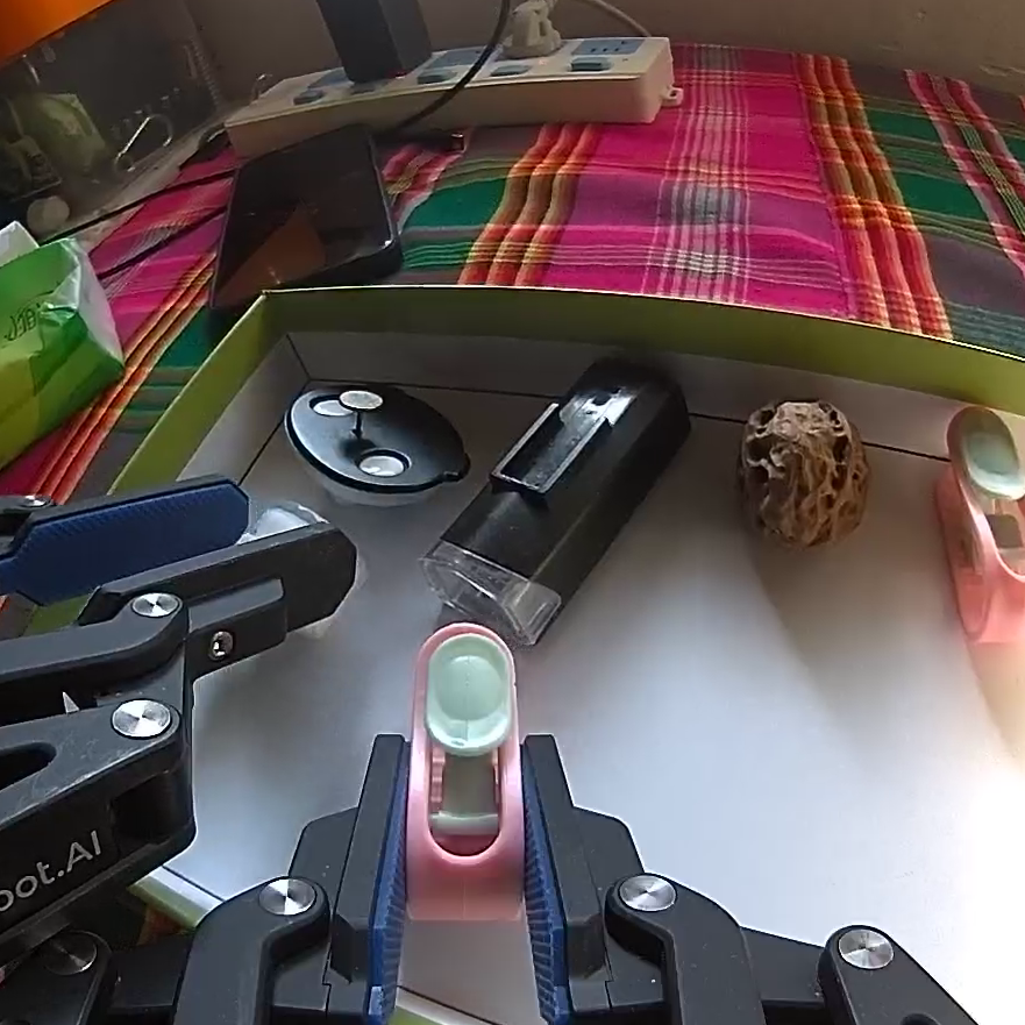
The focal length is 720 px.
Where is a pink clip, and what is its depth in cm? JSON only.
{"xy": [463, 730], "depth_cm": 11.0}
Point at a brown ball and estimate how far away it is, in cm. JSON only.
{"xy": [799, 456], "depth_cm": 12.3}
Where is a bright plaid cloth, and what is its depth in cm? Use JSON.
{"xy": [806, 183], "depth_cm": 22.1}
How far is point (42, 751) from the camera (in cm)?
6.7
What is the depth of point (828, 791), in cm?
11.4
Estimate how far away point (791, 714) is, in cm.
12.3
